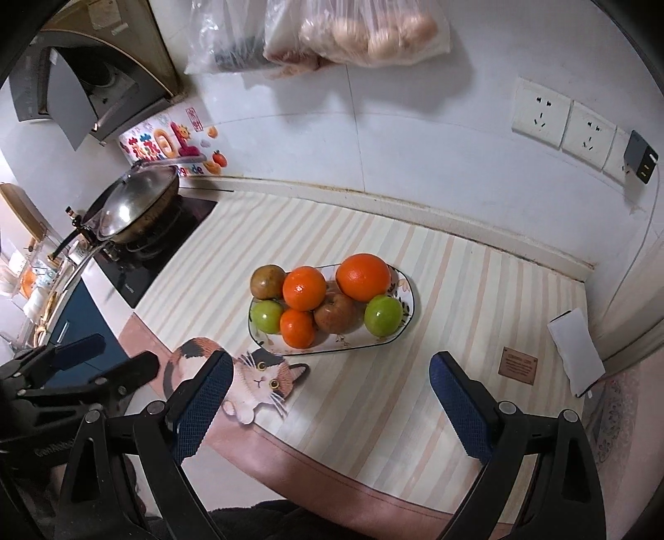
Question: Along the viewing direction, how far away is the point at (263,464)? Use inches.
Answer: About 12.0 in.

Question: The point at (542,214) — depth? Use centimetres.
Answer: About 33.6 cm.

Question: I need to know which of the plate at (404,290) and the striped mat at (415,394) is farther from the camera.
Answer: The plate.

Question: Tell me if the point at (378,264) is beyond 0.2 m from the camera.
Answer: Yes.

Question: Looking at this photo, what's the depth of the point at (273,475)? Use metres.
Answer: About 0.294 m.

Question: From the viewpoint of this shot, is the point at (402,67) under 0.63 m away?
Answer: Yes.

